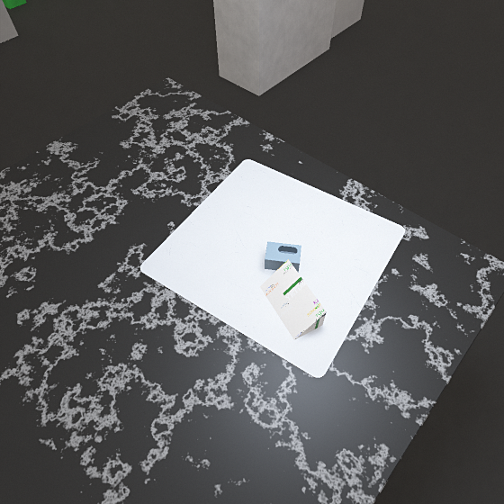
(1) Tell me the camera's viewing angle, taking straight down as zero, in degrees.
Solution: 36°
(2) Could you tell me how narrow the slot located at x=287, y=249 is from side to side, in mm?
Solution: 19 millimeters
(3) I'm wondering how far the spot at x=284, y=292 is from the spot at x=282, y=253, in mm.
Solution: 89 millimeters
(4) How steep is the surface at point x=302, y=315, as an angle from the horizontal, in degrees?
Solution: 40°
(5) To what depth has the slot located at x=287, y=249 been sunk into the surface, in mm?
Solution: 19 millimeters
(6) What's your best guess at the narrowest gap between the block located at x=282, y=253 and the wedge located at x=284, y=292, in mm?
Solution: 6 millimeters
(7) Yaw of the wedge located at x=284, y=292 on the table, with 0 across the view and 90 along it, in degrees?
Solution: 62°
